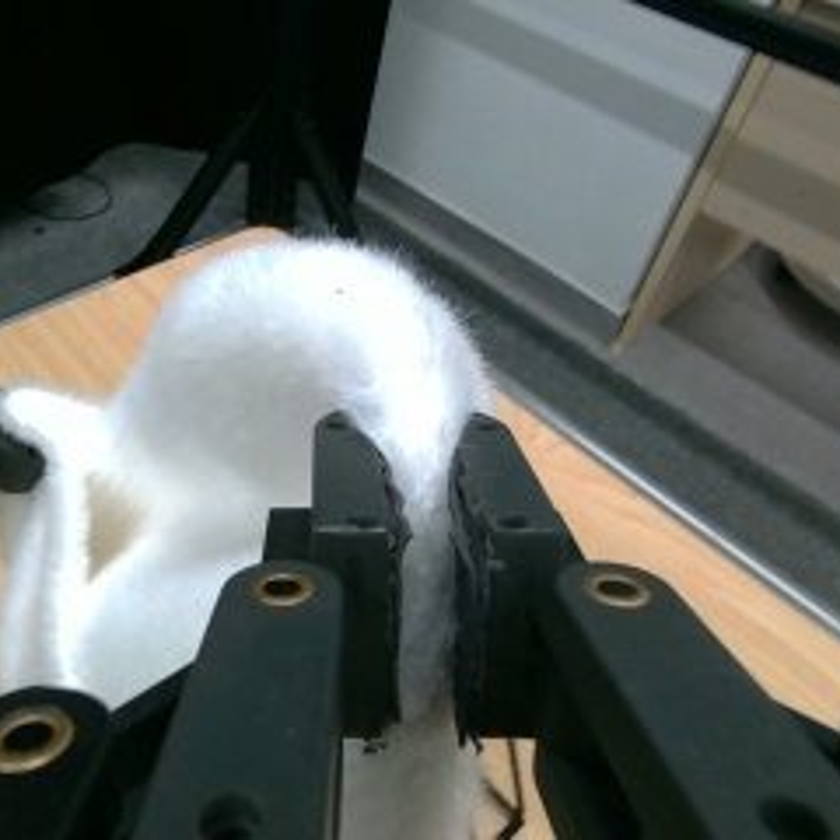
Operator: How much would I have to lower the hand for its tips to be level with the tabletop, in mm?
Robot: 277
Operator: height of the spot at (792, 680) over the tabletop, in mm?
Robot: 0
